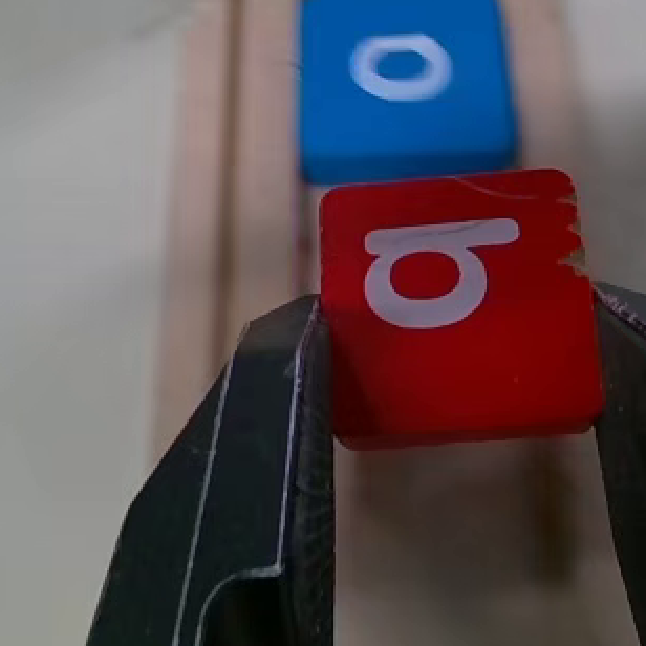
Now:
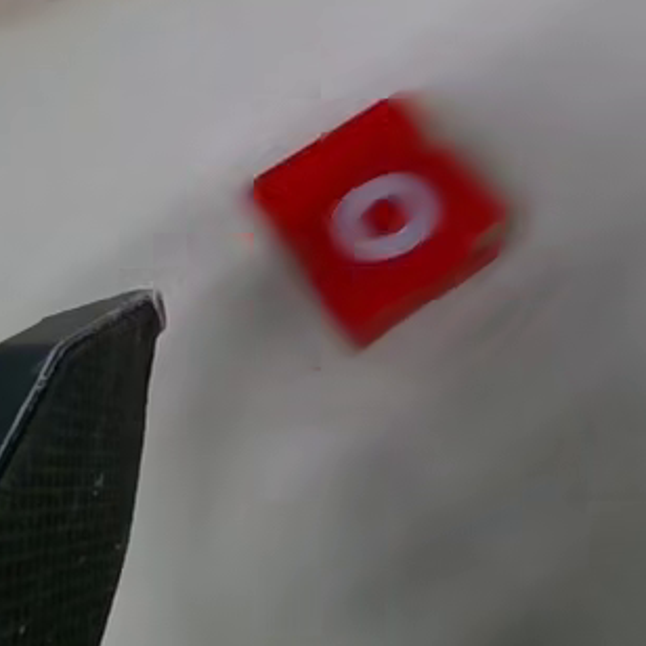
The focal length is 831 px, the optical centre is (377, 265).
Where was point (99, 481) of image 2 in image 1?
on the gripper
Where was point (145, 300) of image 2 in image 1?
on the gripper
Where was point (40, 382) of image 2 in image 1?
on the gripper
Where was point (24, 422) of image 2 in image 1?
on the gripper
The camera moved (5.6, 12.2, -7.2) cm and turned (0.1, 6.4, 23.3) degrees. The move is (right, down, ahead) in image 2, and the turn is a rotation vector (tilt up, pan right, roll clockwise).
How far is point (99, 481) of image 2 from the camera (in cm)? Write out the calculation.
Same point in image 1: it moves with the camera, so can't triangulate
Depth by eye ≈ 8.0 cm
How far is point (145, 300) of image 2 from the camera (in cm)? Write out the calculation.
Same point in image 1: it moves with the camera, so can't triangulate
Depth by eye ≈ 9.8 cm
